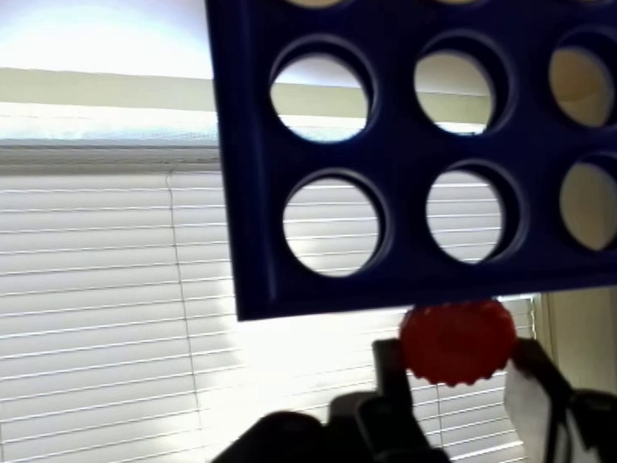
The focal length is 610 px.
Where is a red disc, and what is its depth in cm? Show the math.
Pixel: (458, 342)
Edge pixels: (401, 350), (516, 337)
Apparent size = sqrt((516 - 401)**2 + (350 - 337)**2) = 116 px
Actual size ~ 3.1 cm
Depth = focal length * actual size / apparent size = 610 * 3.1 / 116 = 16.3 cm
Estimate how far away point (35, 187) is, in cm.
64.6
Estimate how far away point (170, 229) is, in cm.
70.3
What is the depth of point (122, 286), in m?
0.680
